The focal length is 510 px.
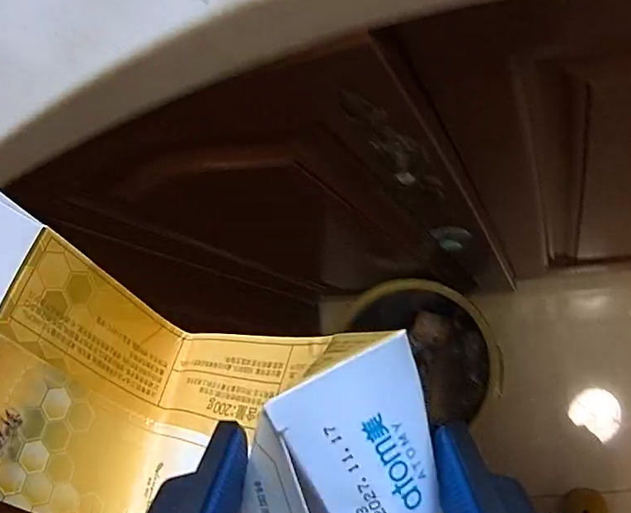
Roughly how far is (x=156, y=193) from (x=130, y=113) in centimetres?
13.5

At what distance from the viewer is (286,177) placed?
367mm

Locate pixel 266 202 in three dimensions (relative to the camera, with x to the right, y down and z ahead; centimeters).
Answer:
(-4.1, -4.5, 42.1)

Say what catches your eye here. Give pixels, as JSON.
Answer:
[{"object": "bin", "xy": [469, 344]}]

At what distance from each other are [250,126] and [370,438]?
8.90 inches

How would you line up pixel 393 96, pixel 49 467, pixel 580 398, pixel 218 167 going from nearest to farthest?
1. pixel 49 467
2. pixel 393 96
3. pixel 218 167
4. pixel 580 398

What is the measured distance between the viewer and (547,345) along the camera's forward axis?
0.76 meters

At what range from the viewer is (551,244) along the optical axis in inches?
22.87

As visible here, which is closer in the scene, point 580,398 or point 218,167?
point 218,167

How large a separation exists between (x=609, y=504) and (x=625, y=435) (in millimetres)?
119

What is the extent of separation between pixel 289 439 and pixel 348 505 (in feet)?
0.06

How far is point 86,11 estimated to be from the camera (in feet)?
0.75

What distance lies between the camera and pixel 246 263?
63.6 centimetres

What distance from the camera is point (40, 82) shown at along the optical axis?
232 mm

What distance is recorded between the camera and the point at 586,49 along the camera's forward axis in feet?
0.71

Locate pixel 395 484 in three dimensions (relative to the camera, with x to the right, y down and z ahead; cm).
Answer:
(1.7, 4.8, 9.8)

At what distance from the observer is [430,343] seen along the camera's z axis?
2.565ft

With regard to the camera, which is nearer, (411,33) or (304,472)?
(304,472)
